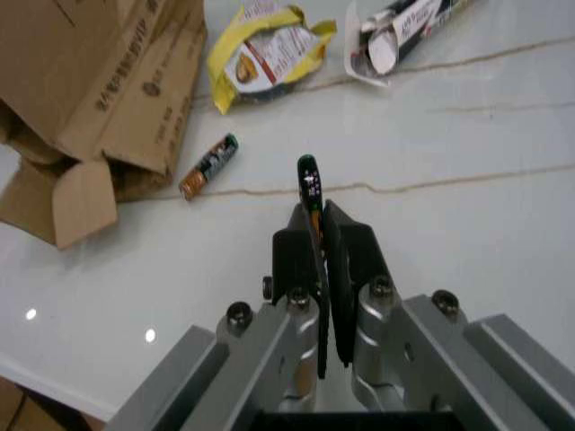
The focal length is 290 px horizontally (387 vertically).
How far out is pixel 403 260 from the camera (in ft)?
0.417

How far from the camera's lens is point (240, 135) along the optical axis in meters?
0.198

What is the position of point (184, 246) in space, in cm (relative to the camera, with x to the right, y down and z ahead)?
(-5.2, 1.1, 15.0)

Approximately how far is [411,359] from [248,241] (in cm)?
8.9

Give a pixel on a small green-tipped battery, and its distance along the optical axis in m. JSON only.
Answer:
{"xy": [310, 189], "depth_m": 0.138}

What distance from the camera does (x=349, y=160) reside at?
168 millimetres

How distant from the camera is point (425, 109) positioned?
18.5cm

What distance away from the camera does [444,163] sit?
0.156 meters

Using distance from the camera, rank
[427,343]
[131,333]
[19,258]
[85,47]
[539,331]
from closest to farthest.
[427,343] < [539,331] < [131,333] < [19,258] < [85,47]

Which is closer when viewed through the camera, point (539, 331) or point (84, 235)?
point (539, 331)

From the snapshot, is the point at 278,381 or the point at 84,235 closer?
the point at 278,381

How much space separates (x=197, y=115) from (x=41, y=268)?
4.76 inches

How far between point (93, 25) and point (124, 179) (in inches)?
3.71

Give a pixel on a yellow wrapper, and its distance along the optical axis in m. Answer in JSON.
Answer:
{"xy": [265, 48], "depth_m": 0.208}

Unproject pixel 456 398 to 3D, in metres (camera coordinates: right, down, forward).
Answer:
(0.035, 0.028, 0.059)

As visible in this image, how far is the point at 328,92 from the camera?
0.692 feet

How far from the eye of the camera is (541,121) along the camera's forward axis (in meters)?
0.164

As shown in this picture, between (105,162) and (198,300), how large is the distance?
8.4 centimetres

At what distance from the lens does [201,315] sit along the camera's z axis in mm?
126
